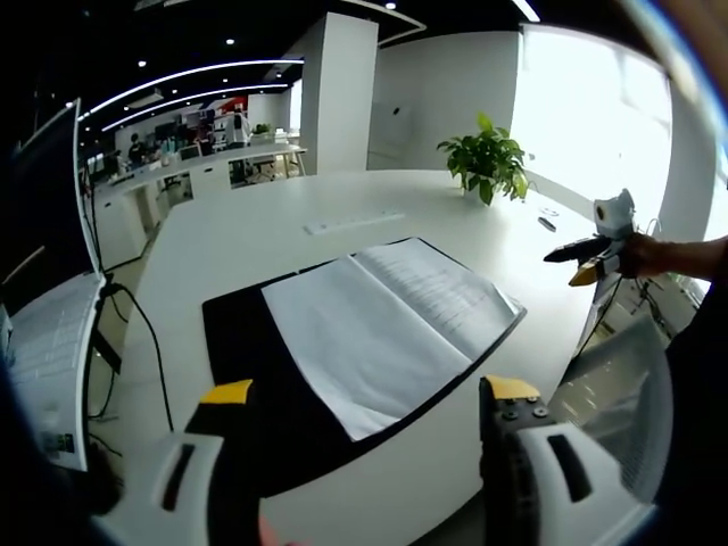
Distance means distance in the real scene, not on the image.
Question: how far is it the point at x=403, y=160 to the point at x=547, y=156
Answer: 202.9cm

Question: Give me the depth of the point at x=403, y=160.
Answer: 318.0cm

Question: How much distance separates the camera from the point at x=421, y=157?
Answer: 290.2cm

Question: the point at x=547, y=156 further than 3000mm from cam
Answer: no

